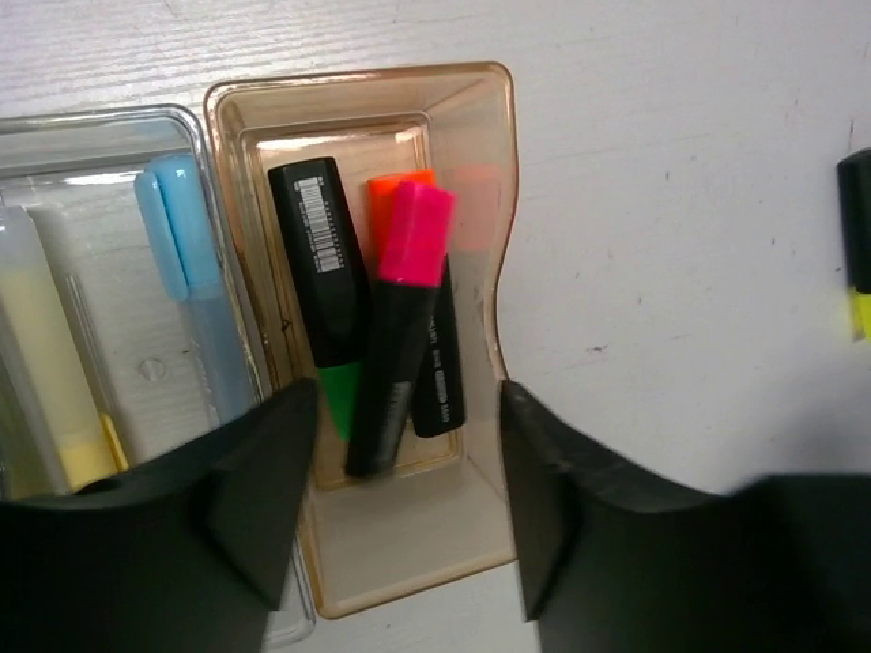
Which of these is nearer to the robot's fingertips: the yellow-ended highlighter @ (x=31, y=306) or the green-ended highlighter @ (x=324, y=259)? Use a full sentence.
For the yellow-ended highlighter @ (x=31, y=306) versus the green-ended highlighter @ (x=324, y=259), the item nearer the tool tip is the green-ended highlighter.
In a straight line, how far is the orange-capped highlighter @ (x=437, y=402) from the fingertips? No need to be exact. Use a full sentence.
The straight-line distance between the gripper tips and the orange-capped highlighter @ (x=437, y=402) is 3 inches.
